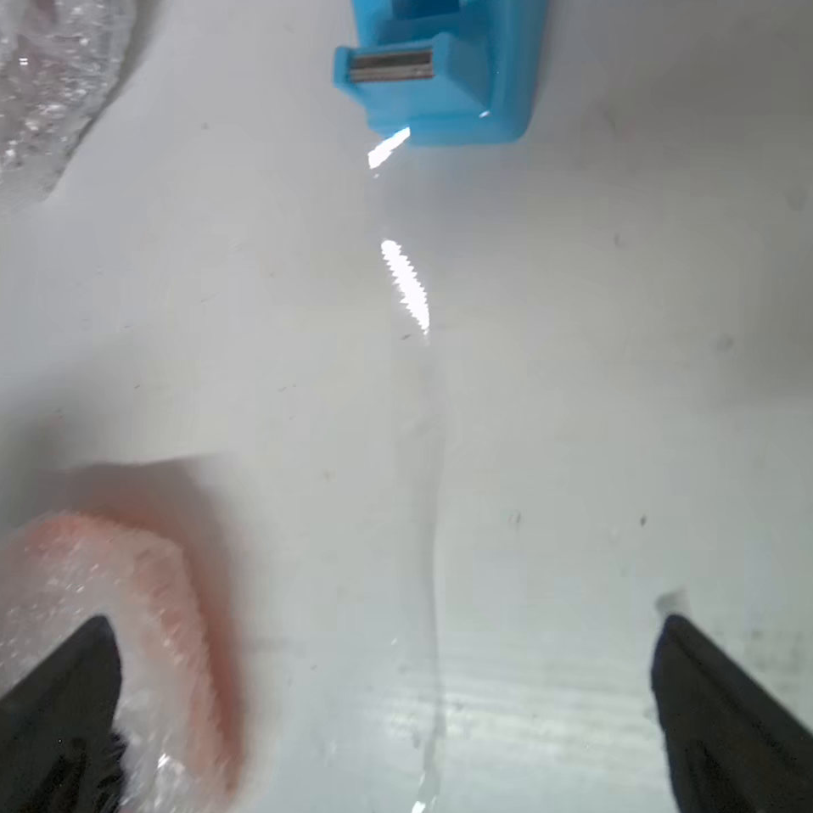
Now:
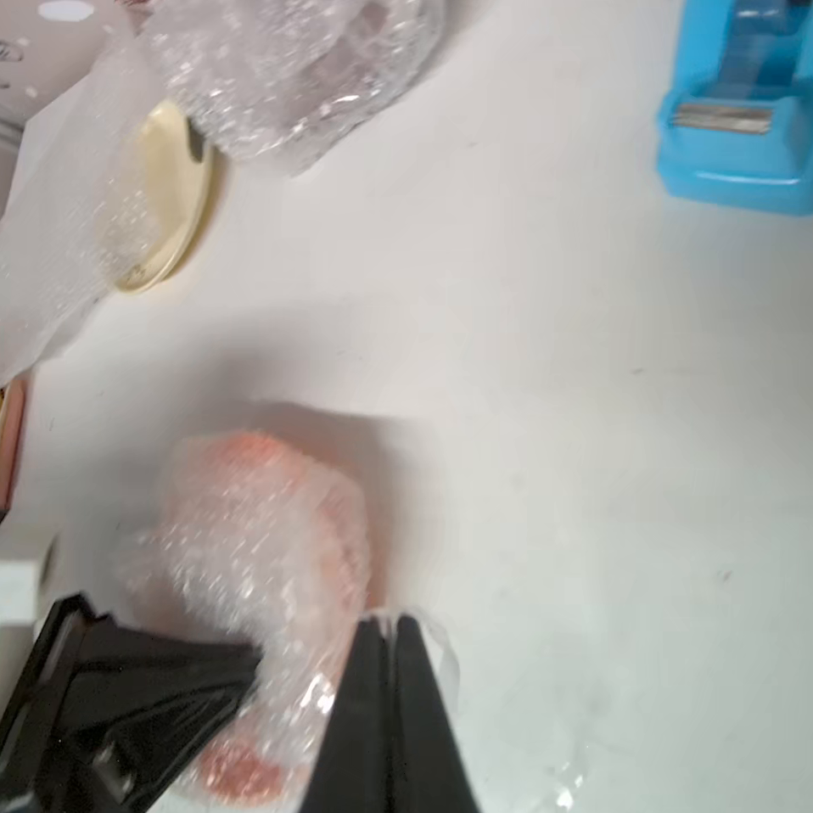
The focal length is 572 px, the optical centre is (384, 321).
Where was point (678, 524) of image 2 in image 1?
[469, 484]
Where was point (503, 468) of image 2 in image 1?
[310, 470]
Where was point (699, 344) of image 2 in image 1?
[451, 297]
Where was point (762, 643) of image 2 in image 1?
[558, 577]
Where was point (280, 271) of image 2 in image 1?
[55, 312]
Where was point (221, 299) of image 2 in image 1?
[6, 359]
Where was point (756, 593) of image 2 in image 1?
[544, 532]
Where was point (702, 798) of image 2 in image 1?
[538, 734]
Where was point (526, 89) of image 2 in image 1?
[241, 53]
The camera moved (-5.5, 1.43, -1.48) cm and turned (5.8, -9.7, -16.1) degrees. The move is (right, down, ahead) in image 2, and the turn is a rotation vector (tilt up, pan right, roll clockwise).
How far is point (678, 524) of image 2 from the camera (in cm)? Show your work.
Same point in image 1: (469, 484)
Lens distortion: small, but non-square pixels can throw off triangulation
Depth ~ 18.3 cm
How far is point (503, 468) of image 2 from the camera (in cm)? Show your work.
Same point in image 1: (310, 470)
Lens distortion: small, but non-square pixels can throw off triangulation
Depth ~ 22.4 cm
